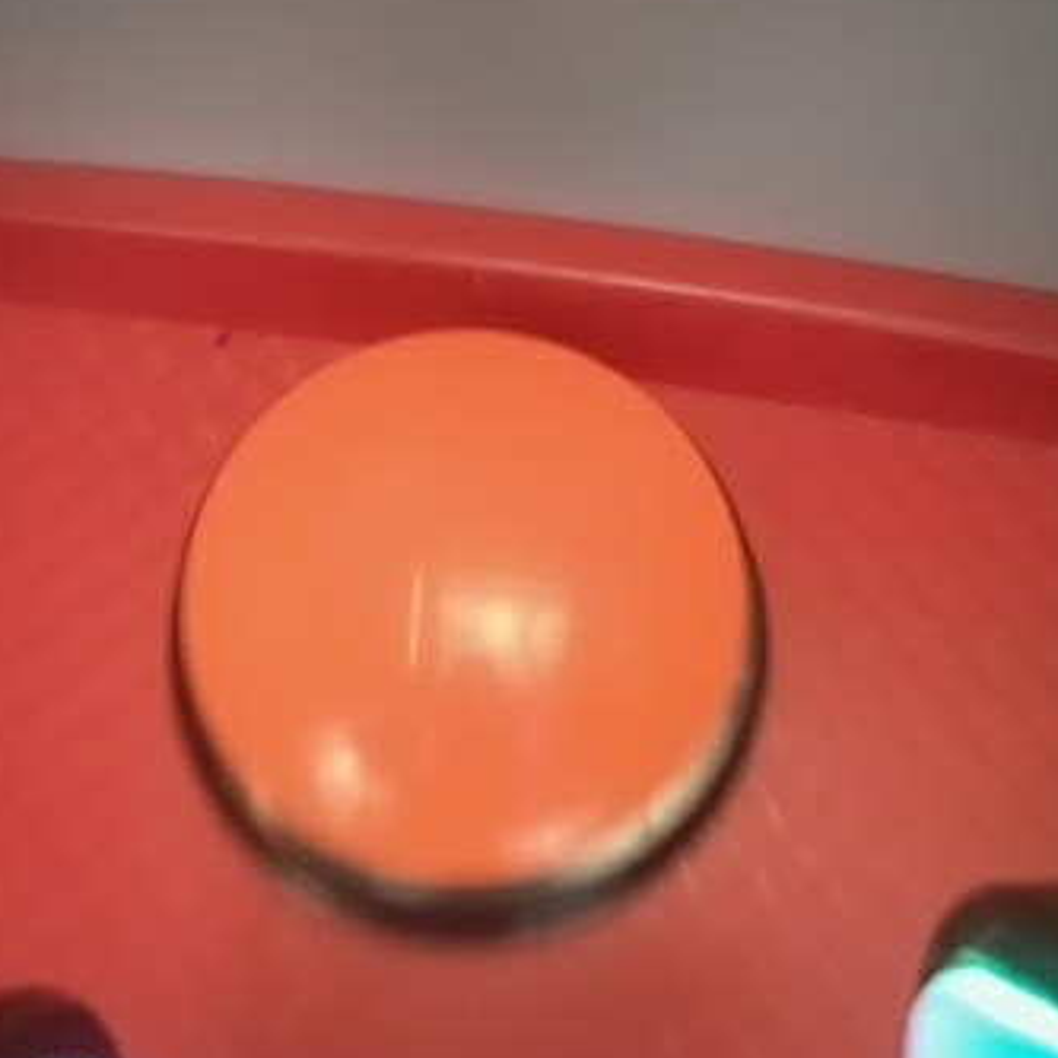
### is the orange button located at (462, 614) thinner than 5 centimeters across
No

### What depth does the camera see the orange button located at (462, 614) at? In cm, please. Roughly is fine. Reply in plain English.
The orange button located at (462, 614) is at a depth of 13 centimeters.

